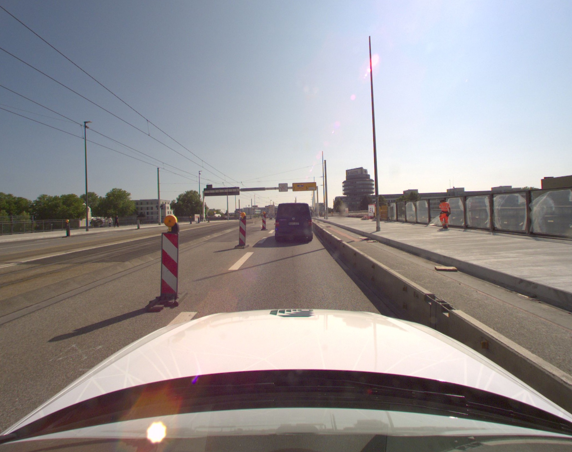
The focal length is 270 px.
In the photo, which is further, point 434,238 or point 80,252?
point 434,238

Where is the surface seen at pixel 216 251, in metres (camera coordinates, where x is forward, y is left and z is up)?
(10.38, 2.70, -0.94)

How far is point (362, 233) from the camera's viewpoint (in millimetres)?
16991

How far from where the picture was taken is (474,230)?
13347 mm

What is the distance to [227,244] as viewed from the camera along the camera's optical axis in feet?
40.2

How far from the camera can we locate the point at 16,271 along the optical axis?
21.9ft

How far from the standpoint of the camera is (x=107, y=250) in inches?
400

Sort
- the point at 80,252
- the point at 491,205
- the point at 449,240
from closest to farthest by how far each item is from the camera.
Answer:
the point at 80,252
the point at 449,240
the point at 491,205

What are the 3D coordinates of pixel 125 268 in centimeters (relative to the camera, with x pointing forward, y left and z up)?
(723, 430, -110)

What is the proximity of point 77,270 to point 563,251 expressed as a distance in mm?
12498

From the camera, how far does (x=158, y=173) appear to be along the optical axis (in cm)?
4509

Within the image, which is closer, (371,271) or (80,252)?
(371,271)

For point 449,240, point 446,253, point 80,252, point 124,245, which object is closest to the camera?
point 446,253

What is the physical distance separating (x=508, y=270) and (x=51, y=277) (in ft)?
32.1

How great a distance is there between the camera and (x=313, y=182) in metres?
64.3

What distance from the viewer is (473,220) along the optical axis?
15.3 metres

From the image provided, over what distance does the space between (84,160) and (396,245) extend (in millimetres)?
33741

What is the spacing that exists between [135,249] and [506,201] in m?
15.9

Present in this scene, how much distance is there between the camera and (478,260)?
6.69 metres

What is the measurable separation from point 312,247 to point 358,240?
4195 millimetres

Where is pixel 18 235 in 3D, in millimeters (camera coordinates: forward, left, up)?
(26479, 26346, -844)

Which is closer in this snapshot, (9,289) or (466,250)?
(9,289)

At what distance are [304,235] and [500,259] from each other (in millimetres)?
7095
